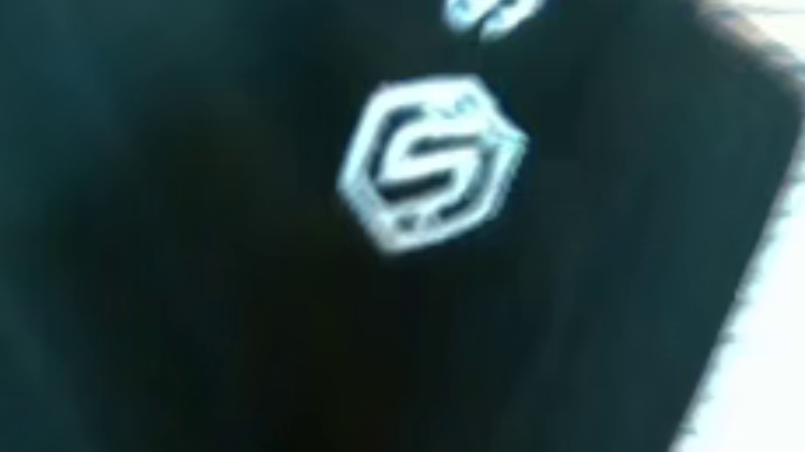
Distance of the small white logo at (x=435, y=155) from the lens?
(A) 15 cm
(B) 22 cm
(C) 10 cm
A
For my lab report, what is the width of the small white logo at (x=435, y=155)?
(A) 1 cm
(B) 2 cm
B
